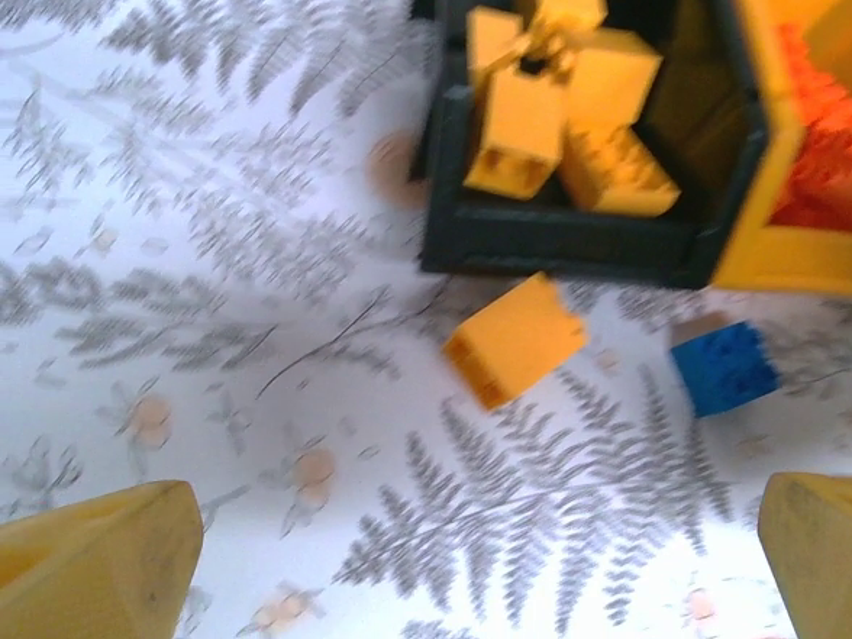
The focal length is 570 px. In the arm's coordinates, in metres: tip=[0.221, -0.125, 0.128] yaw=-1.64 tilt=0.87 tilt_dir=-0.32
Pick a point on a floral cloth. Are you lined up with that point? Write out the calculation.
Floral cloth: at (223, 323)
Spot straight below the gripper: (386, 513)
Gap right in the image ≈ -0.063 m
Gap up in the image ≈ 0.065 m
Image right, in the arm's axes = (cos(yaw), sin(yaw)) = (cos(-1.64), sin(-1.64)) = (-0.069, -0.998)
Image up, in the arm's axes = (-sin(yaw), cos(yaw)) = (0.998, -0.069)
Move = gap right · image right + gap up · image up = -0.063 · (-0.069, -0.998) + 0.065 · (0.998, -0.069) = (0.069, 0.058) m
Target = tip + move = (0.221, -0.125) + (0.069, 0.058) = (0.290, -0.067) m
Distance to move = √(0.069² + 0.058²) = 0.090 m
Lined up (within 0.02 m)? 0.090 ≥ 0.02, so no
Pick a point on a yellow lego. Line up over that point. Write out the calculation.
Yellow lego: at (523, 335)
Spot straight below the gripper: (386, 513)
Gap right in the image ≈ 0.042 m
Gap up in the image ≈ 0.059 m
Image right, in the arm's axes = (cos(yaw), sin(yaw)) = (cos(-1.64), sin(-1.64)) = (-0.069, -0.998)
Image up, in the arm's axes = (-sin(yaw), cos(yaw)) = (0.998, -0.069)
Move = gap right · image right + gap up · image up = 0.042 · (-0.069, -0.998) + 0.059 · (0.998, -0.069) = (0.056, -0.046) m
Target = tip + move = (0.221, -0.125) + (0.056, -0.046) = (0.277, -0.171) m
Distance to move = √(0.056² + (-0.046)²) = 0.072 m
Lined up before the move (within 0.02 m)? 0.072 ≥ 0.02, so no
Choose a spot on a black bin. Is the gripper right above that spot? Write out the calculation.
Black bin: at (700, 125)
Spot straight below the gripper: (386, 513)
Gap right in the image ≈ 0.111 m
Gap up in the image ≈ 0.144 m
Image right, in the arm's axes = (cos(yaw), sin(yaw)) = (cos(-1.64), sin(-1.64)) = (-0.069, -0.998)
Image up, in the arm's axes = (-sin(yaw), cos(yaw)) = (0.998, -0.069)
Move = gap right · image right + gap up · image up = 0.111 · (-0.069, -0.998) + 0.144 · (0.998, -0.069) = (0.136, -0.121) m
Target = tip + move = (0.221, -0.125) + (0.136, -0.121) = (0.357, -0.246) m
Distance to move = √(0.136² + (-0.121)²) = 0.182 m
Lined up (within 0.02 m)? 0.182 ≥ 0.02, so no
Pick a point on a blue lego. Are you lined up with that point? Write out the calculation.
Blue lego: at (722, 364)
Spot straight below the gripper: (386, 513)
Gap right in the image ≈ 0.131 m
Gap up in the image ≈ 0.056 m
Image right, in the arm's axes = (cos(yaw), sin(yaw)) = (cos(-1.64), sin(-1.64)) = (-0.069, -0.998)
Image up, in the arm's axes = (-sin(yaw), cos(yaw)) = (0.998, -0.069)
Move = gap right · image right + gap up · image up = 0.131 · (-0.069, -0.998) + 0.056 · (0.998, -0.069) = (0.047, -0.135) m
Target = tip + move = (0.221, -0.125) + (0.047, -0.135) = (0.268, -0.260) m
Distance to move = √(0.047² + (-0.135)²) = 0.143 m
Lined up (within 0.02 m)? 0.143 ≥ 0.02, so no
